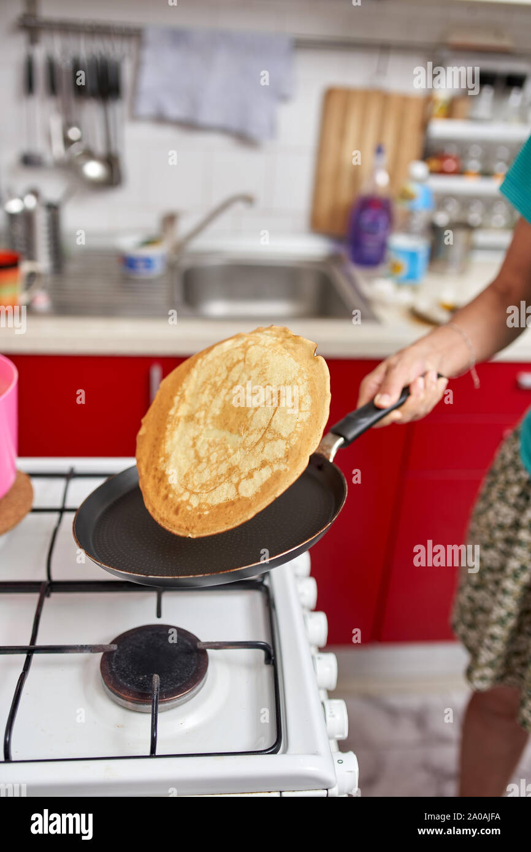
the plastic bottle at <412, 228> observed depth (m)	2.077
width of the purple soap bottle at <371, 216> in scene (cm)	8.3
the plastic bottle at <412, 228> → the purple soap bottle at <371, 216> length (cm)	11.8
